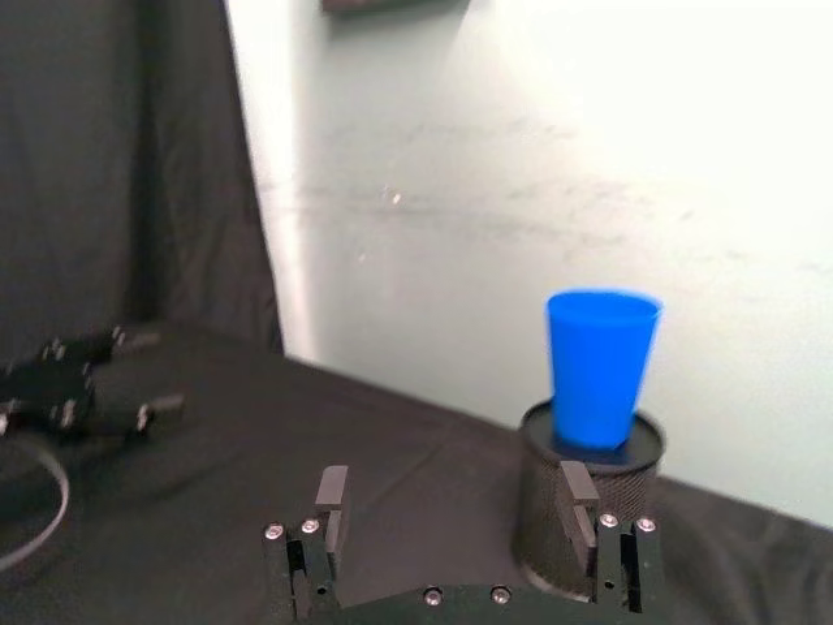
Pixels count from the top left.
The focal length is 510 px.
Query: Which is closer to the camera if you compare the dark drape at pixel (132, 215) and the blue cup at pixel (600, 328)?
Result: blue cup
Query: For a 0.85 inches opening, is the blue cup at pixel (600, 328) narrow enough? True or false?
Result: false
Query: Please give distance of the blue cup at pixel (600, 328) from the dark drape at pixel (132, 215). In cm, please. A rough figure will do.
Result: 78
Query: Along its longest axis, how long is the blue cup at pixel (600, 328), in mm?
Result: 96
